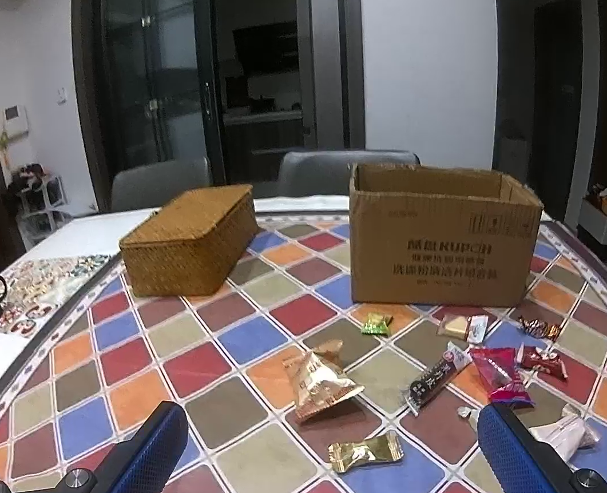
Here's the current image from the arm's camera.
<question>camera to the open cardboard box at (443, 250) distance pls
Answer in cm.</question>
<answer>38.7 centimeters or so.</answer>
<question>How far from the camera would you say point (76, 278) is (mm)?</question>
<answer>About 616 millimeters from the camera.</answer>
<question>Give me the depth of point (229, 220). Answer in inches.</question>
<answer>The camera is 21.6 inches from point (229, 220).</answer>
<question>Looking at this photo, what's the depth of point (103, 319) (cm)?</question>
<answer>Roughly 46.6 centimeters from the viewpoint.</answer>
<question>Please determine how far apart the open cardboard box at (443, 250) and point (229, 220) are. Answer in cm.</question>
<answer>Best guess: 32.5 centimeters.</answer>
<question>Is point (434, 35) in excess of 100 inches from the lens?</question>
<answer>no</answer>
